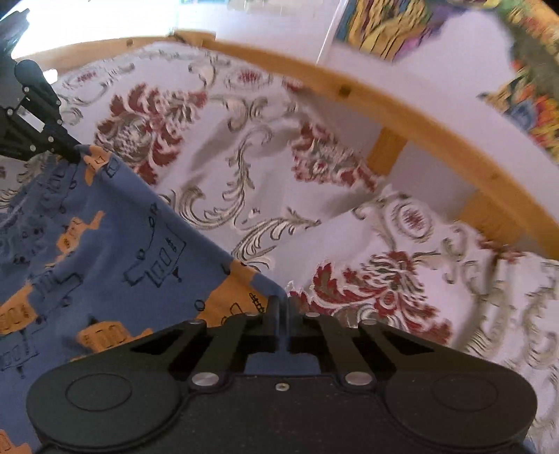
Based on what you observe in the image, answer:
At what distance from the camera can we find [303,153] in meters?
0.37

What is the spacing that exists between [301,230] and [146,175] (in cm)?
20.2

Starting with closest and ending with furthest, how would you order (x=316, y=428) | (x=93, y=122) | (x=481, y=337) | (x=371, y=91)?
(x=316, y=428) < (x=481, y=337) < (x=93, y=122) < (x=371, y=91)

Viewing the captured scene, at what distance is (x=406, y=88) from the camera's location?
38.3 centimetres

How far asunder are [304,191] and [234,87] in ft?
0.64

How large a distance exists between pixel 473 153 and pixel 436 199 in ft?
0.36

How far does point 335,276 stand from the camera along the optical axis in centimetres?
25.2

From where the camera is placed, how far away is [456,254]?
30.5 cm

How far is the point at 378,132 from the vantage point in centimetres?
40.1

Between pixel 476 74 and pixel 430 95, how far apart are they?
106 millimetres

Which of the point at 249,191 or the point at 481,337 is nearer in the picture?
the point at 481,337

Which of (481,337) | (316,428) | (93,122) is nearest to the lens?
(316,428)

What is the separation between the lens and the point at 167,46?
0.36 m

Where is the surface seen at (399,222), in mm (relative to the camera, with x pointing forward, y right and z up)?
(329, 158, 24)

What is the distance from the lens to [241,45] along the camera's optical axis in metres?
0.46

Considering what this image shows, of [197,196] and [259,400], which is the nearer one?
[259,400]

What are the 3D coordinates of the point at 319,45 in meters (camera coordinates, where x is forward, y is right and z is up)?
(0.425, 0.075, 0.398)

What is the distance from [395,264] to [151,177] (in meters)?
0.31

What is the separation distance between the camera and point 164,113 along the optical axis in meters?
0.30

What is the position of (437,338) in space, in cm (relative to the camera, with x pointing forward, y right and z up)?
(20.5, 14.7, -9.4)

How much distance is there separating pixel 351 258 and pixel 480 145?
1.149 feet

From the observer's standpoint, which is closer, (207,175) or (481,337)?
(481,337)

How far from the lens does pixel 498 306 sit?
20.5 cm
